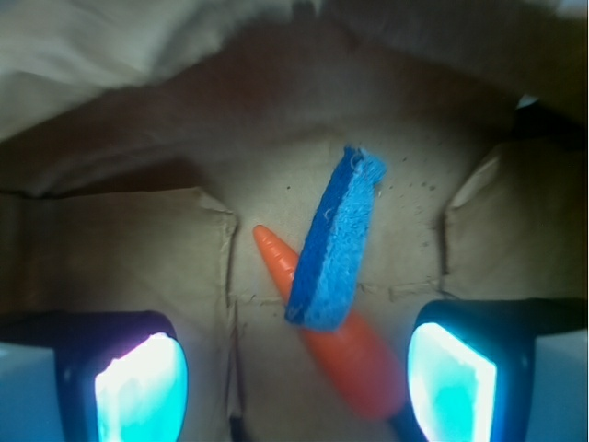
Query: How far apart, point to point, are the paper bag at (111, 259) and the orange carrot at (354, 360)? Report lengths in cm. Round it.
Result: Around 12 cm.
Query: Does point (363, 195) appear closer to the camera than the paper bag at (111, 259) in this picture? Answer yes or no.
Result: Yes.
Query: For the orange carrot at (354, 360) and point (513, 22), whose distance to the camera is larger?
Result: It would be the orange carrot at (354, 360).
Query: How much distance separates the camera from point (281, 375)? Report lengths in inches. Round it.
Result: 6 in, roughly.
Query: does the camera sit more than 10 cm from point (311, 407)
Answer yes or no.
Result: Yes.
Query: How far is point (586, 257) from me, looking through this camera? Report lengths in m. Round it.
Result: Point (586, 257) sits about 0.13 m away.
